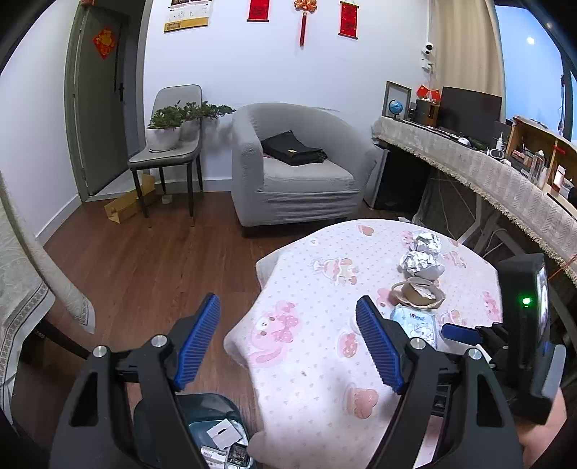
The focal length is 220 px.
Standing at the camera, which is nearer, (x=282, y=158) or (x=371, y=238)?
(x=371, y=238)

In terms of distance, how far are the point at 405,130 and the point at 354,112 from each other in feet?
1.40

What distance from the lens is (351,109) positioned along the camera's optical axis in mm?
1380

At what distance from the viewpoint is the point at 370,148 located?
99.7 centimetres

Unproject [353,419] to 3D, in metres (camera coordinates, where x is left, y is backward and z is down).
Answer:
(-0.056, -0.134, 0.152)

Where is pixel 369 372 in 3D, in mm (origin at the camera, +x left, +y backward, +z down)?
(-78, -172, 127)

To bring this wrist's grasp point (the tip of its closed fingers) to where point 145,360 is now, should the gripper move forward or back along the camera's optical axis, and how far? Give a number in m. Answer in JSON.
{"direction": "back", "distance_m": 0.074}

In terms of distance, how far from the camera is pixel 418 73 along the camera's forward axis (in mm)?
1177

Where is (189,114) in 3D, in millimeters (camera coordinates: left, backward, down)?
(556, -1040, -717)

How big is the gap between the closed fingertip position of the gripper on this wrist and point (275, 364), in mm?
92

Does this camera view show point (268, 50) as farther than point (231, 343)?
Yes

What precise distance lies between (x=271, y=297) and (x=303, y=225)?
109.4cm

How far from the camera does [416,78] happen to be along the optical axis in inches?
47.47

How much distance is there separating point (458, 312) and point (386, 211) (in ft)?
4.98

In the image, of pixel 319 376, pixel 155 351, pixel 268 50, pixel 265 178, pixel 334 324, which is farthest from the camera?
pixel 268 50

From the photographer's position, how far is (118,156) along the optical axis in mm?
1863

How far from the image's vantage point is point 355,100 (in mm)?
1339

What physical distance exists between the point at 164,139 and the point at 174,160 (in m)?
0.18

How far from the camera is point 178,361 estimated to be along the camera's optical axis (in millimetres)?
61

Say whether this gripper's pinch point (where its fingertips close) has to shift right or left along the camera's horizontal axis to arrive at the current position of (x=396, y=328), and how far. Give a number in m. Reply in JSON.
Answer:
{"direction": "right", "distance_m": 0.047}

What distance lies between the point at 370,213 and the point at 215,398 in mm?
1529

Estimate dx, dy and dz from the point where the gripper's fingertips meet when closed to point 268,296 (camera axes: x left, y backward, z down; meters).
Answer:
(0.021, -0.111, 0.029)

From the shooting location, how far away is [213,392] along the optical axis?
1.761 ft

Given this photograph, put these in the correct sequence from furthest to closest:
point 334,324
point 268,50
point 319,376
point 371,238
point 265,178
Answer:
1. point 268,50
2. point 265,178
3. point 371,238
4. point 334,324
5. point 319,376

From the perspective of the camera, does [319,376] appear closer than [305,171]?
Yes

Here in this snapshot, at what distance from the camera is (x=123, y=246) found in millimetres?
1022

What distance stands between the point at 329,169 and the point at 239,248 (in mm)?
623
